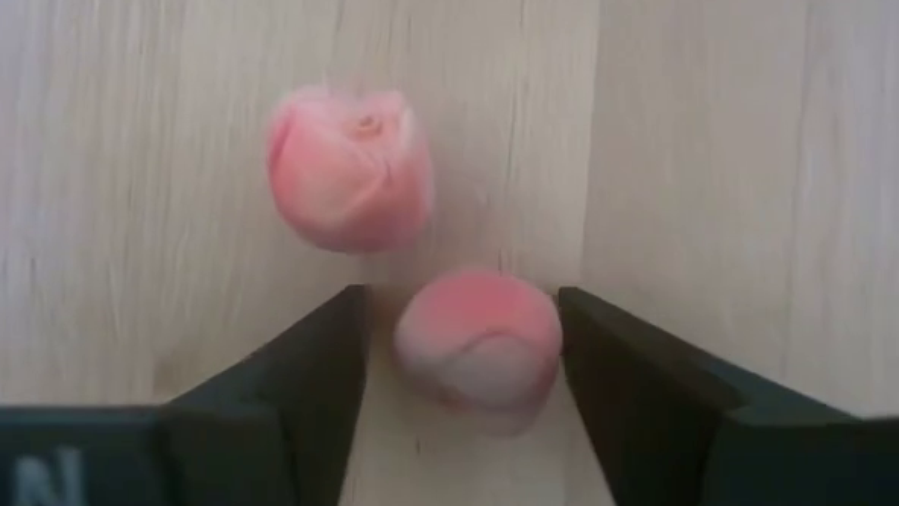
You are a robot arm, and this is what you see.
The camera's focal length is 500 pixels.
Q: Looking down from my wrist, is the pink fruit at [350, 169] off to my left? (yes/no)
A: yes
